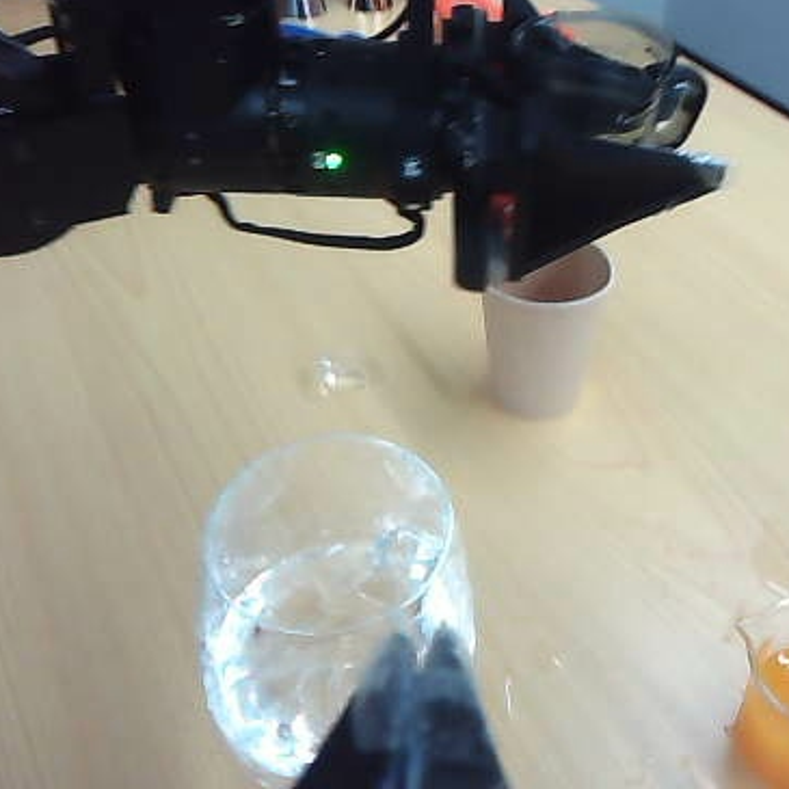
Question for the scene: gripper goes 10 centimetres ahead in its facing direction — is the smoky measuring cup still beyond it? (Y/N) Y.
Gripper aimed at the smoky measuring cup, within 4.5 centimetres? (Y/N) N.
